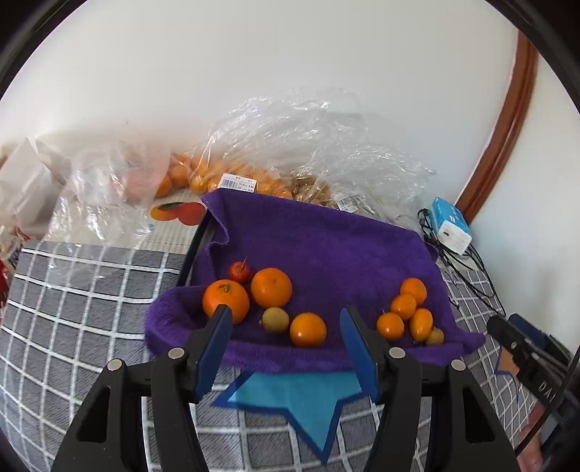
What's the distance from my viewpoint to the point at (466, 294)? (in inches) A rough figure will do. About 13in
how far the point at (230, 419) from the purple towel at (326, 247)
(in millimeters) About 238mm
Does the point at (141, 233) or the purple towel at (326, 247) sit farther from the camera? The purple towel at (326, 247)
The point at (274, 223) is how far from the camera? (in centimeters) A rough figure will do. About 30cm
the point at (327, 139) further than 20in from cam No
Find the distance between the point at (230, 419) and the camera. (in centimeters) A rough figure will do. About 14cm
